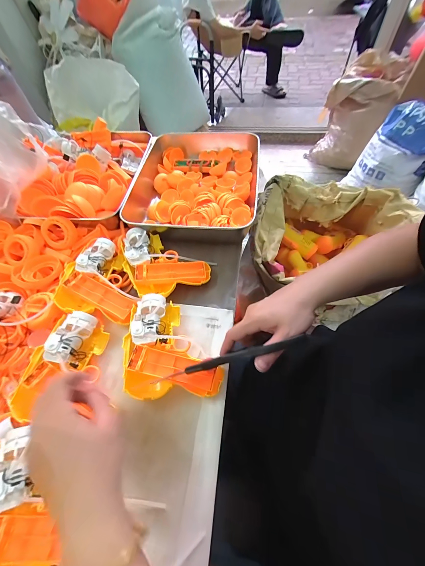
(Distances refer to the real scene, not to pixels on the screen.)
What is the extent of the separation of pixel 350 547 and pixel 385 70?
7.513ft

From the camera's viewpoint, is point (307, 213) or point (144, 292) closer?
point (144, 292)

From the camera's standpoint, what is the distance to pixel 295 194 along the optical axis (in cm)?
67.4

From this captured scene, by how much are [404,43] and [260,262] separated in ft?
7.168

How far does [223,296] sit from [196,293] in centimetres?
4.3

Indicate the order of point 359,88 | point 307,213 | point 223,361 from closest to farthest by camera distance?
1. point 223,361
2. point 307,213
3. point 359,88

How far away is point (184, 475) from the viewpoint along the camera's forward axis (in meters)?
0.266

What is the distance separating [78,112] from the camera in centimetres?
100.6

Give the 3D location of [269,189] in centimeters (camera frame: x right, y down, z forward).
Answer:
(15.1, -24.6, 64.1)

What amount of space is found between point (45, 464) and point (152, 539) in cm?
14.5

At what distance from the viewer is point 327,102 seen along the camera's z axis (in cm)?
156.8

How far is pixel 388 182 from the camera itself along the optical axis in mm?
1377

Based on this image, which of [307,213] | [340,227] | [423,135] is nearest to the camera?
[307,213]

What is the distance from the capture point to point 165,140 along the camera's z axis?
1.870 feet

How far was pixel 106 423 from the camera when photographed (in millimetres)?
216

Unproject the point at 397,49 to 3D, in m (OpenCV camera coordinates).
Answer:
(1.218, -1.541, 1.606)

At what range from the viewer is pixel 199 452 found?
0.276m

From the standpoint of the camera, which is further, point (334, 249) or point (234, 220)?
point (334, 249)

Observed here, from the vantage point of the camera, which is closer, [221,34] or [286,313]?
[286,313]

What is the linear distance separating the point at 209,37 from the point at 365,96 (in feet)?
4.156

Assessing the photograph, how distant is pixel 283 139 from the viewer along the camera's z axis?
6.597 ft

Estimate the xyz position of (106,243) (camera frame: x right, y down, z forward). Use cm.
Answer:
(-17.7, -6.5, 40.6)

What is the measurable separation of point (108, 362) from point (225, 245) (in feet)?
0.888
